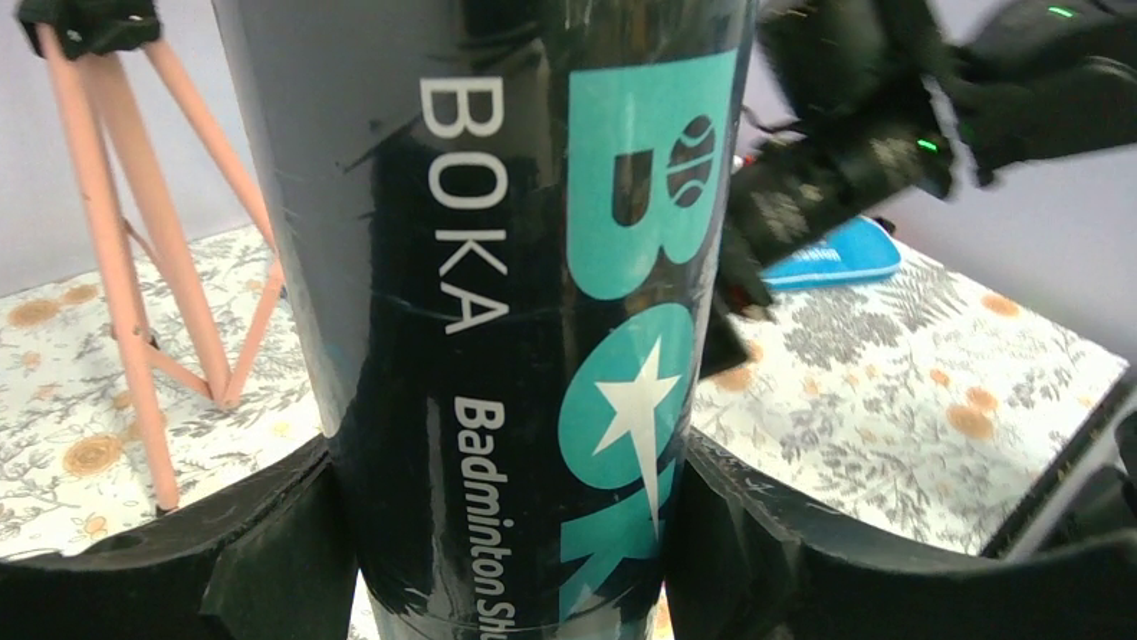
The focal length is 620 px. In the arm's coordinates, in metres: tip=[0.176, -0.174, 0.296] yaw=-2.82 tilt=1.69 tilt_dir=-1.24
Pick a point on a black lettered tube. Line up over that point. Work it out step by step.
Black lettered tube: at (490, 137)
Spot straight below the gripper: below the image
Gap right in the image: about -0.008 m
Gap up in the image: about -0.036 m (measured parallel to the ground, though from here the point appears above the landing spot)
Image right, in the arm's axes = (cos(yaw), sin(yaw)) = (cos(-2.82), sin(-2.82)) = (-0.949, -0.316)
Image up, in the arm's axes = (-sin(yaw), cos(yaw)) = (0.316, -0.949)
Move = gap right * image right + gap up * image up = -0.008 * (-0.949, -0.316) + (-0.036) * (0.316, -0.949) = (-0.004, 0.037) m
Target = tip + move = (0.176, -0.174) + (-0.004, 0.037) = (0.172, -0.137) m
Length of the move = sqrt((-0.004)^2 + 0.037^2) = 0.037 m
Lined up already (within 0.02 m)? 0.037 >= 0.02, so no
